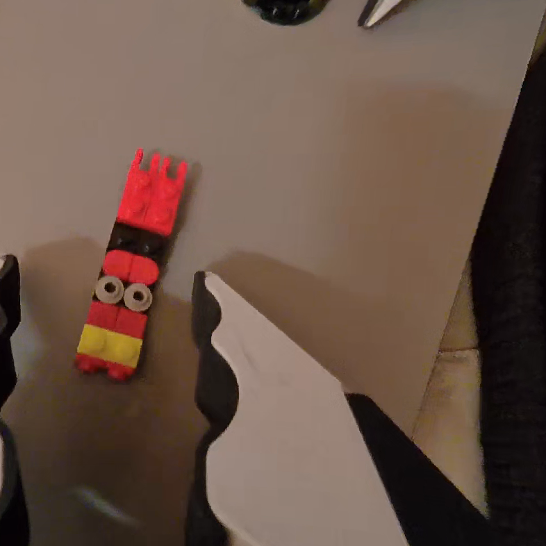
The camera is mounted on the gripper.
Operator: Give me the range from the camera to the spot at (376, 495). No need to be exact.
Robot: around 0.08 m
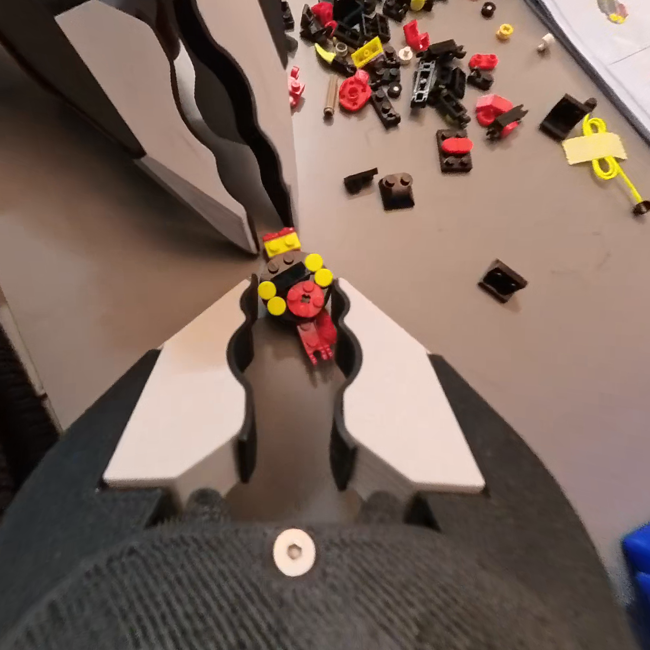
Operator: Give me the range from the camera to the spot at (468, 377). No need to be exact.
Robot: around 0.17 m
